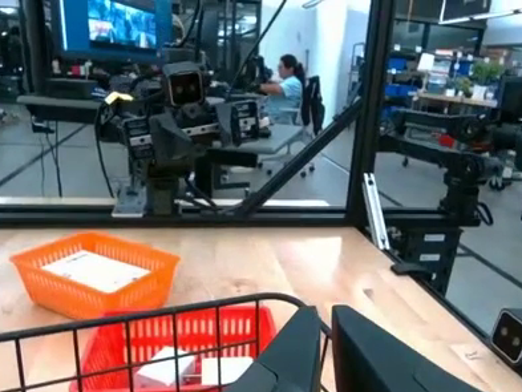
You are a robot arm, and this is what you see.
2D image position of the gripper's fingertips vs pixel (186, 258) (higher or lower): Lower.
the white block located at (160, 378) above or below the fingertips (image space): Below.
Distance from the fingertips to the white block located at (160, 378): 27.8 cm.
